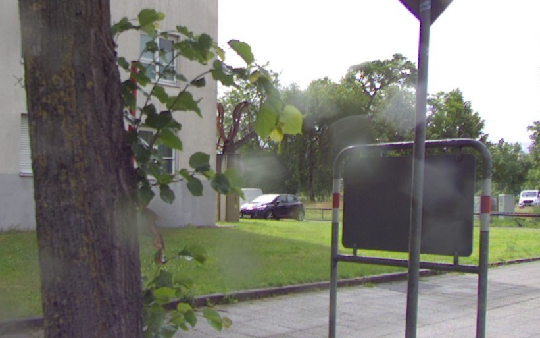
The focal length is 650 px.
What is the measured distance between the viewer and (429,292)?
9.68 m

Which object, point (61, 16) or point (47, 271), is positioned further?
point (47, 271)

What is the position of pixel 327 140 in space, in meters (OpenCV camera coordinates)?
(4.49, -2.22, 55.17)

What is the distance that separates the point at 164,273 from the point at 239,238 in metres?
5.79

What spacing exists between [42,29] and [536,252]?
48.9 feet

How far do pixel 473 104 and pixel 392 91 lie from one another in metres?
14.9

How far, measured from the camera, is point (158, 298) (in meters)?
7.15

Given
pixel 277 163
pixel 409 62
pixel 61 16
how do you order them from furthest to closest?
pixel 409 62
pixel 277 163
pixel 61 16

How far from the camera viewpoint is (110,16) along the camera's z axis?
245 centimetres

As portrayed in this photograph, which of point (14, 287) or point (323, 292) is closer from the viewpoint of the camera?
point (14, 287)

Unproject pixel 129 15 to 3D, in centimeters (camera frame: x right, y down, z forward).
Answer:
(-53, -55, 243)

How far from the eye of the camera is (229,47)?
9.03ft

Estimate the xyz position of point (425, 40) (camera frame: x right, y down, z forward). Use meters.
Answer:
(0.86, -0.70, 3.96)

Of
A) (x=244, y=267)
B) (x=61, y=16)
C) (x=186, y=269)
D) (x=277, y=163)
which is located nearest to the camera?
(x=61, y=16)

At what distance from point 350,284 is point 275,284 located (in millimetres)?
1496

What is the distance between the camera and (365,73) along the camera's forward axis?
62.7 m

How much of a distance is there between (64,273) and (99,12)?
274 inches

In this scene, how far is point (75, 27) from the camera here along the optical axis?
228 cm

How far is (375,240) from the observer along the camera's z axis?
451 cm

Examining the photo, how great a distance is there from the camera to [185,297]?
24.1 ft

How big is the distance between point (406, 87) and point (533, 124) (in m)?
18.8

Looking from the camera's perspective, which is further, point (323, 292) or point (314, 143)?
point (314, 143)

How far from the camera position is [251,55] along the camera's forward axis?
2482mm
